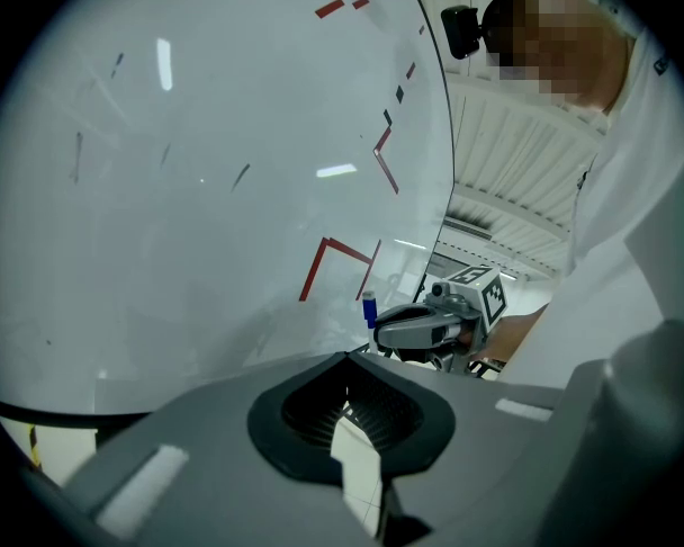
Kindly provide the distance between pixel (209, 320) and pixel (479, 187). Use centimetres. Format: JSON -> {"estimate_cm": 312.0}
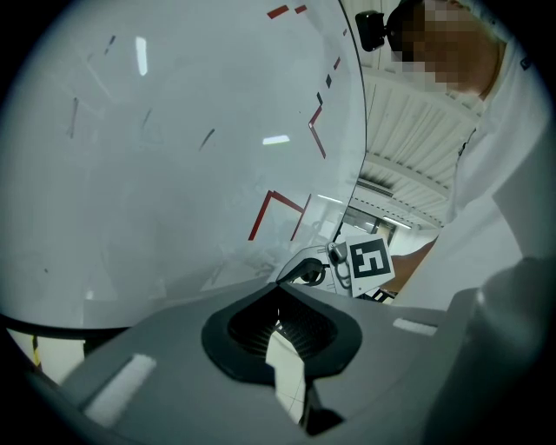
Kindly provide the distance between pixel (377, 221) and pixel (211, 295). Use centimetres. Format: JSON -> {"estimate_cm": 567.8}
